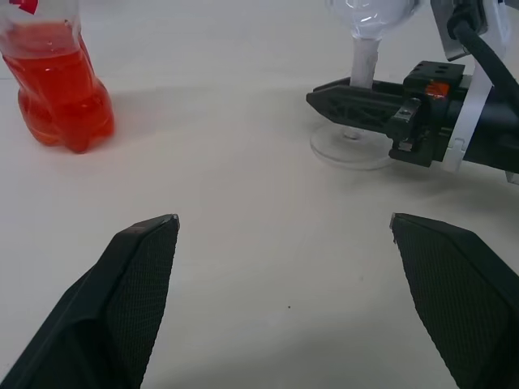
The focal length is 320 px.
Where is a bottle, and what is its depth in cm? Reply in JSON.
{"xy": [66, 105], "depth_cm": 21.6}
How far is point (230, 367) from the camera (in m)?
0.138
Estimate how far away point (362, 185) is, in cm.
23.3
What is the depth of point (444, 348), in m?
0.076
